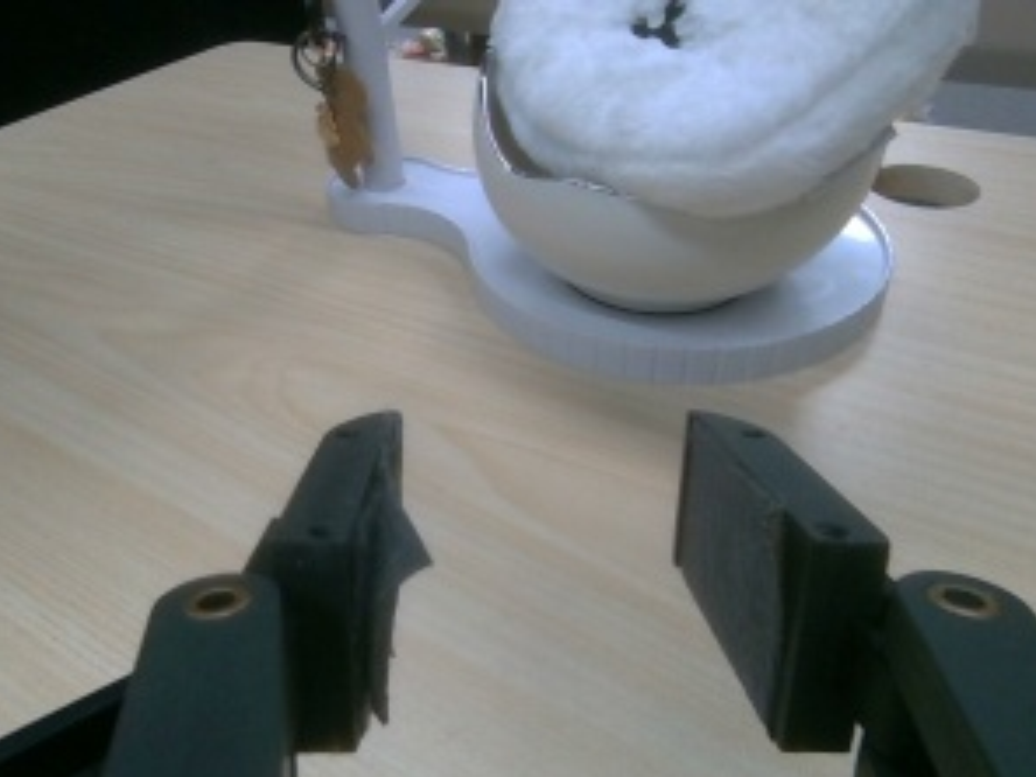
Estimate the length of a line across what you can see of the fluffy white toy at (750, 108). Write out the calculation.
Actual size: about 11.8 cm
Edges: (505, 108), (915, 108)
Size in pixels = 915 - 505 = 410 px
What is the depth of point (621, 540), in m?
0.212
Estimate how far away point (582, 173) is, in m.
0.224
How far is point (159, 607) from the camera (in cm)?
6.7
